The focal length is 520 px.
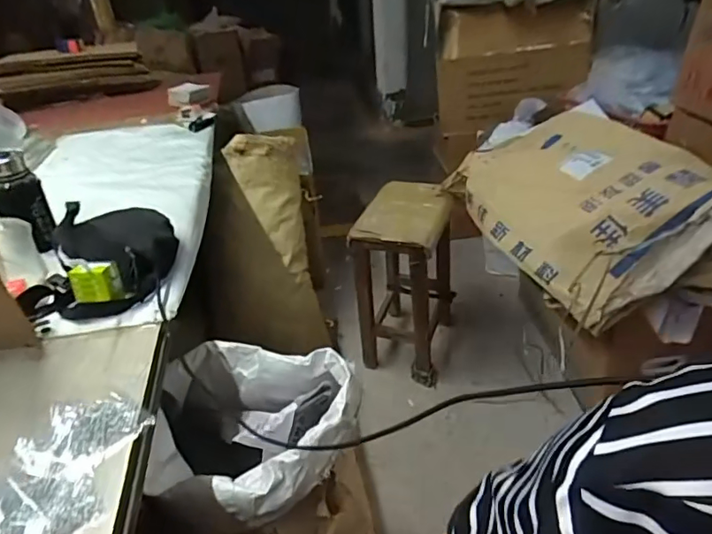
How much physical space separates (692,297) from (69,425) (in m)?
1.192

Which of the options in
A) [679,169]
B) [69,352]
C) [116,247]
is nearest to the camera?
[69,352]

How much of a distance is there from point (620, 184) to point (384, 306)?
0.984 meters

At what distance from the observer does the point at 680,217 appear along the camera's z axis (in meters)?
1.121

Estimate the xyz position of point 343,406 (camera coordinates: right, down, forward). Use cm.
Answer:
(-1.7, 18.5, 69.3)

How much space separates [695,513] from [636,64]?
2.255 m

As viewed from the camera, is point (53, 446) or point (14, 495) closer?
point (14, 495)

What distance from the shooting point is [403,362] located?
5.756 feet

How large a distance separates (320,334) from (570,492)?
59.84 inches

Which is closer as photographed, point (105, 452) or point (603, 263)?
point (105, 452)

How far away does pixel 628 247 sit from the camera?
1.118 metres

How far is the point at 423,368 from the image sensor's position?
171.1cm

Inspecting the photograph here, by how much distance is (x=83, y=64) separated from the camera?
212.9cm

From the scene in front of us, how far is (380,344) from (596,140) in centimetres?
89.4

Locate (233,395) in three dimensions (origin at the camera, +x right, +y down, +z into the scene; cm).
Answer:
(-20.5, 21.4, 85.9)

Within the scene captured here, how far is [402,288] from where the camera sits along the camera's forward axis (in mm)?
1943

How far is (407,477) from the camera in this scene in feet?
4.488

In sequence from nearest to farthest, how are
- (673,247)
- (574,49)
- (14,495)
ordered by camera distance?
1. (14,495)
2. (673,247)
3. (574,49)

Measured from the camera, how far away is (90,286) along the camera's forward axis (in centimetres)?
72.5

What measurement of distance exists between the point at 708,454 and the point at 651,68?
2246 millimetres

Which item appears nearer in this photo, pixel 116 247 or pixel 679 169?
pixel 116 247

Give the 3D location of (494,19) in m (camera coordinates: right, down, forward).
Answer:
(0.539, -0.967, 2.053)

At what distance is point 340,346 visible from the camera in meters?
1.963
